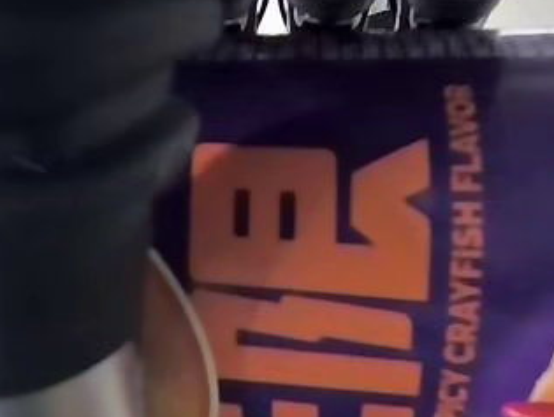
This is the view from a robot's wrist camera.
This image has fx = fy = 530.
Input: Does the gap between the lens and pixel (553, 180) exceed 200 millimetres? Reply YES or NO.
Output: NO
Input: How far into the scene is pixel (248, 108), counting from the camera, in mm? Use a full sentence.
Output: Measured from the camera, pixel (248, 108) is 79 millimetres away.
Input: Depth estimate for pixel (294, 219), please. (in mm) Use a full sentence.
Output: Seen from the camera, pixel (294, 219) lies at a depth of 77 millimetres.
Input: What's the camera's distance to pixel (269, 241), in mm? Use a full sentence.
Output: In camera coordinates, pixel (269, 241) has a depth of 77 millimetres.
